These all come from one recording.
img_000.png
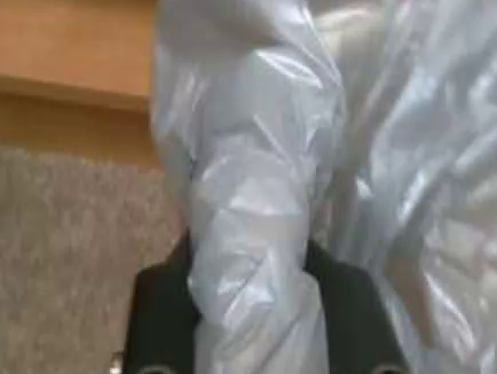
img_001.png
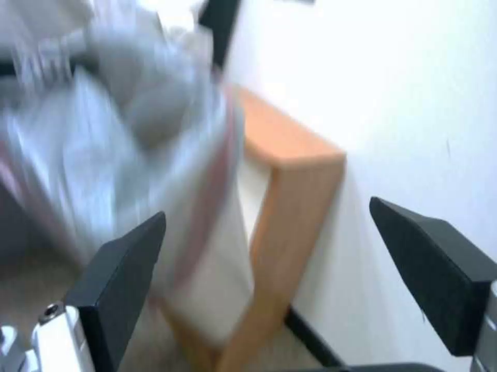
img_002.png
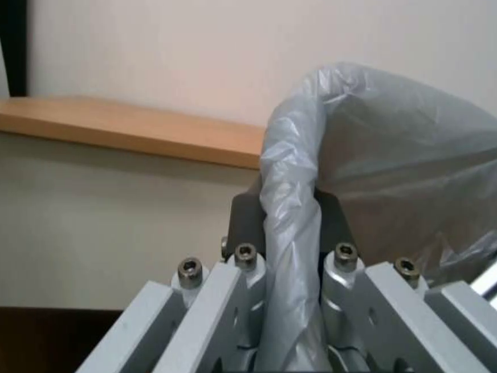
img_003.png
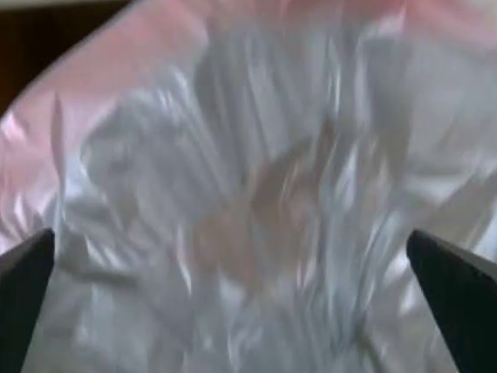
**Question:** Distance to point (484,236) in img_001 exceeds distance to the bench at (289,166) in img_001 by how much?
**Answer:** 81 mm

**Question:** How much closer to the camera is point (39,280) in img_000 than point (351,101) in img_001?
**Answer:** 240 mm

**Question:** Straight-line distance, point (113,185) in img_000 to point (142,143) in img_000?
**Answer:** 34 mm

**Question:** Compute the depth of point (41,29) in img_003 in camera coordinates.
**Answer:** 561 mm

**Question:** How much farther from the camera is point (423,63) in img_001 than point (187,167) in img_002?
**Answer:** 222 mm

